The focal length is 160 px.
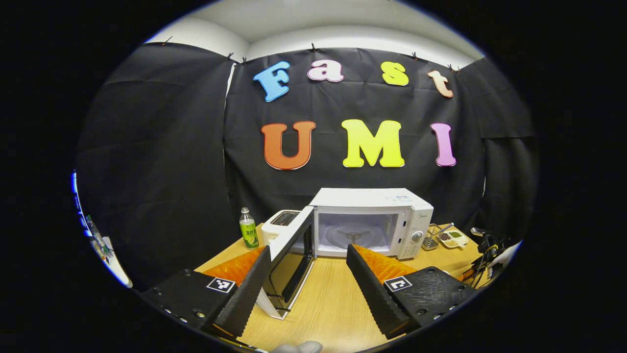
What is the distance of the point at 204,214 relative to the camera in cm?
69.1

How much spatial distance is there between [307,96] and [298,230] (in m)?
0.781

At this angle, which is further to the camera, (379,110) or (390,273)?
(379,110)

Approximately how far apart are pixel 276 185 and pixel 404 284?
79.2 centimetres

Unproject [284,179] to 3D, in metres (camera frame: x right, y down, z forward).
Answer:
(-0.151, 0.003, 0.806)

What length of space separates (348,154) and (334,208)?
1.423 ft

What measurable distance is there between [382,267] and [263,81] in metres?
1.076

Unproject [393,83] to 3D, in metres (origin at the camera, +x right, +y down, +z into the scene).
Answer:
(0.478, -0.649, 0.682)

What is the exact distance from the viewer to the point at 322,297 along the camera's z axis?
0.301 metres

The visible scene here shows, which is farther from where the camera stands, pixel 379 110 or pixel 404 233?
pixel 379 110

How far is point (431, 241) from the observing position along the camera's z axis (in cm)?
43.5

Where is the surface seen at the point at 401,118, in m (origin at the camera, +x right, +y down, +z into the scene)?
(0.489, -0.379, 0.712)

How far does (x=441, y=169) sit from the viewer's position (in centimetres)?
66.3

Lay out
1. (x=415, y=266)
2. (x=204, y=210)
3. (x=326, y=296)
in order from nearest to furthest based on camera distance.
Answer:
(x=326, y=296) → (x=415, y=266) → (x=204, y=210)

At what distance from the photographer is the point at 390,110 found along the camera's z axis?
0.717 m

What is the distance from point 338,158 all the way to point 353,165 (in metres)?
0.086

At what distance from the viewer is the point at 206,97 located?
2.055 feet

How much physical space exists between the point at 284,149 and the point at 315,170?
0.205m

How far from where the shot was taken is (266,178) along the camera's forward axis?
809 millimetres

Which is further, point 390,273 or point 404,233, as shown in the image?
point 404,233

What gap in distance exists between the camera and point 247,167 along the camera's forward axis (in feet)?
2.638

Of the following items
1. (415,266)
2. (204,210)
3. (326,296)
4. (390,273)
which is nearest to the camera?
(390,273)

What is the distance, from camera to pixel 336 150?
779 mm
